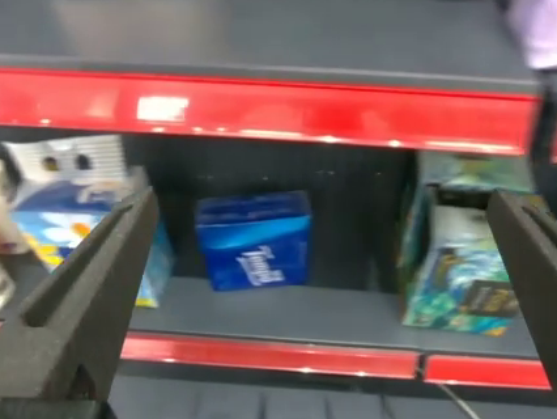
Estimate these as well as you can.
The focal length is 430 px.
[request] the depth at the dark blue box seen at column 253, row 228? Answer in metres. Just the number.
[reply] 0.555
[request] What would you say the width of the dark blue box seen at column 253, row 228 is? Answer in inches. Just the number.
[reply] 5.6
